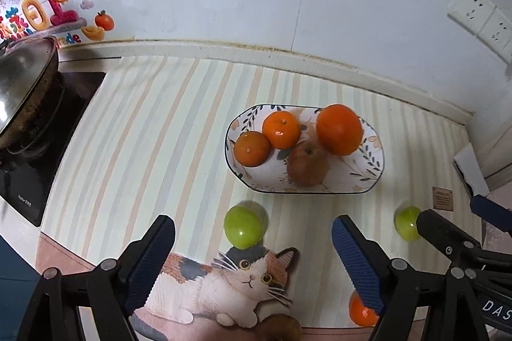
1. Trimming the picture from its right side, which would disappear sooner: the green fruit seen at (243, 226) or the largest orange seen at (340, 132)?
the largest orange
2. If the image is rotated 180 degrees, which side of the green fruit seen at (243, 226) does the largest orange seen at (340, 132) end up on: right or left?
left
3. If the picture were mirrored top-to-bottom, would the printed calico cat then sit nearer the bottom edge than the largest orange seen at (340, 132)?
no
